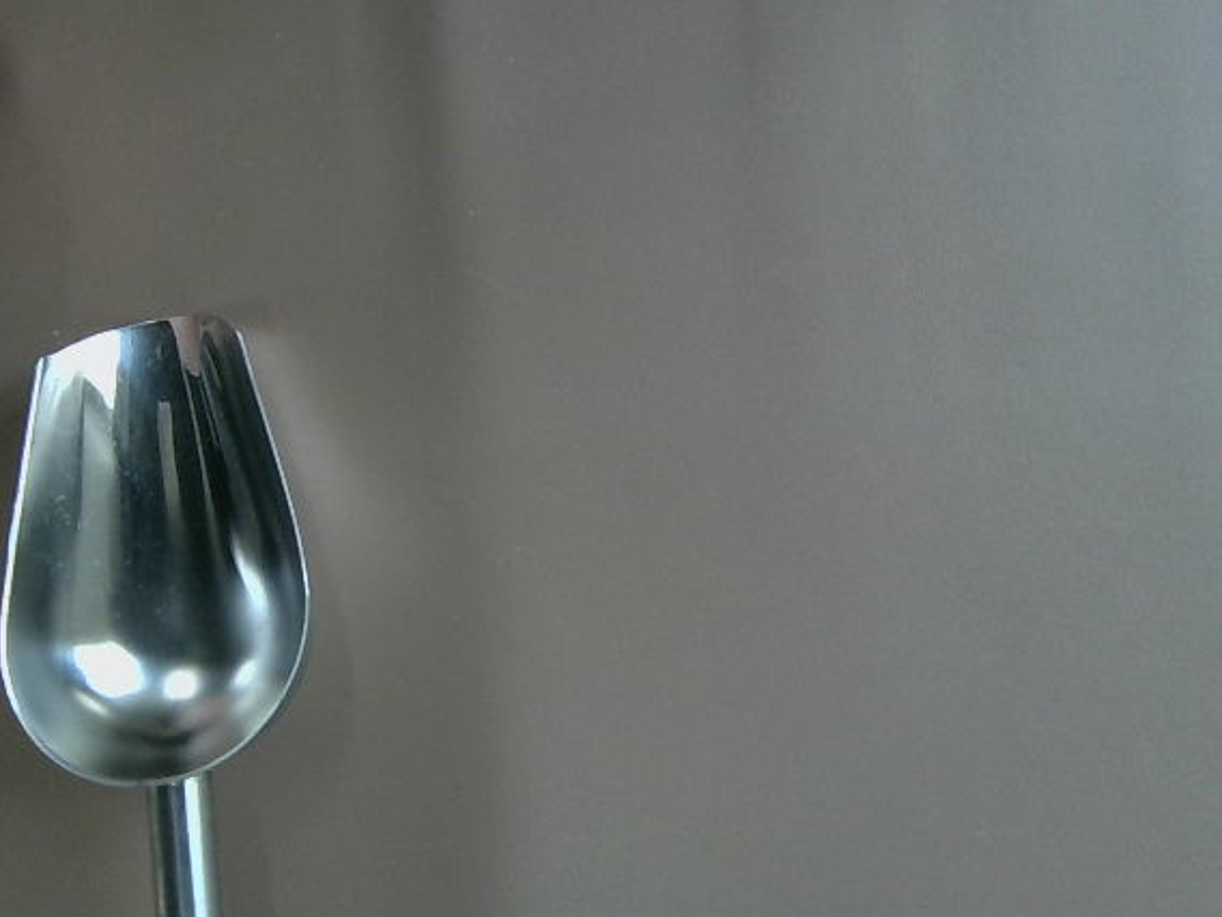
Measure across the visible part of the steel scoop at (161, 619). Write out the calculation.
True span ≈ 9.8 cm
Edges: (0, 608), (307, 629)
Apparent span = √((307 − 0)² + (629 − 608)²) = 308 px
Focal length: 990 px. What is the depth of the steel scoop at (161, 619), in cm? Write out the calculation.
Depth = focal length × true span / apparent span = 990 × 9.8 / 308 = 31.5 cm
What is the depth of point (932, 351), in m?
0.328
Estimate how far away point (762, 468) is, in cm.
33.0
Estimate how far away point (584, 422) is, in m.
0.334
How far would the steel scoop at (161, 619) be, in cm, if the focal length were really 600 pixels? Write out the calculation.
Depth = focal length × true span / apparent span = 600 × 9.8 / 308 = 19.1 cm
